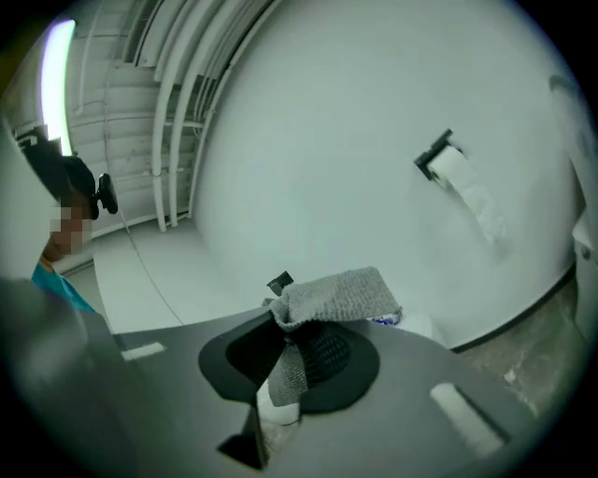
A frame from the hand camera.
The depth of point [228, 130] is 91.3 cm.
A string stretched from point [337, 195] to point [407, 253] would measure 41.8 cm.
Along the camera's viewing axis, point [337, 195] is 64.2 cm out.
